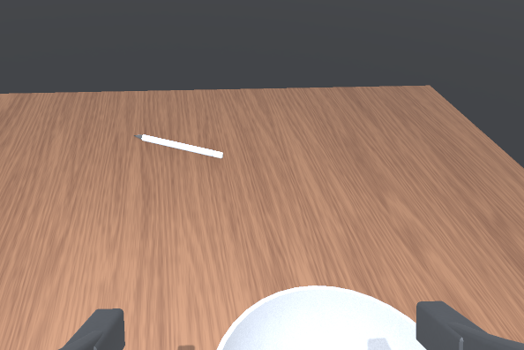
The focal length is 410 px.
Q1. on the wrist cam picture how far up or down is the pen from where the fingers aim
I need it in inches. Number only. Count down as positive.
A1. -2.4

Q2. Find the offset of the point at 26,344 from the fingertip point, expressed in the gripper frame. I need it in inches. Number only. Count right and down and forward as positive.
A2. -6.1, 3.1, 6.0

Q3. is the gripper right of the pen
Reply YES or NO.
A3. YES

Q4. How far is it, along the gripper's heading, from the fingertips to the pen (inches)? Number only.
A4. 13.7

